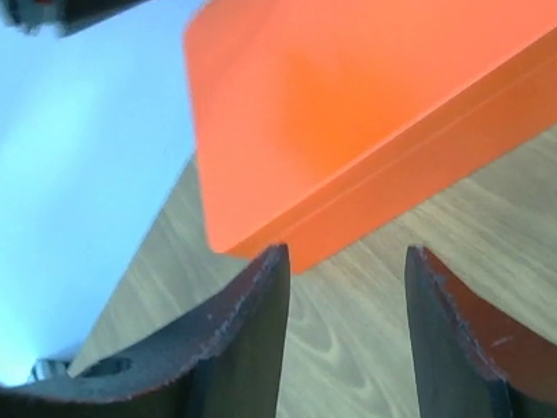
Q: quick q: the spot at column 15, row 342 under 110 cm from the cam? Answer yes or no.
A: Yes.
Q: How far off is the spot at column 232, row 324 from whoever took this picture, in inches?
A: Somewhere near 3.4 in.
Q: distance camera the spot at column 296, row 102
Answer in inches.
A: The camera is 13.0 in from the spot at column 296, row 102.
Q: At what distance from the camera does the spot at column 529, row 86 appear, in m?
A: It's about 0.253 m away.
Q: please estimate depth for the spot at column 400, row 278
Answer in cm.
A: Roughly 32.8 cm.
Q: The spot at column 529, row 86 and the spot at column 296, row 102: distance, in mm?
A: About 133 mm.
